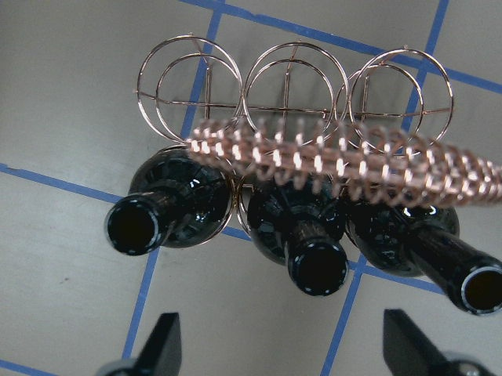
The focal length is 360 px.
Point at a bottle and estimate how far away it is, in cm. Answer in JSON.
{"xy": [176, 207], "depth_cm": 20.0}
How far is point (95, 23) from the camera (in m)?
0.40
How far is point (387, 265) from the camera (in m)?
0.25
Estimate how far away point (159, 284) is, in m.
0.43
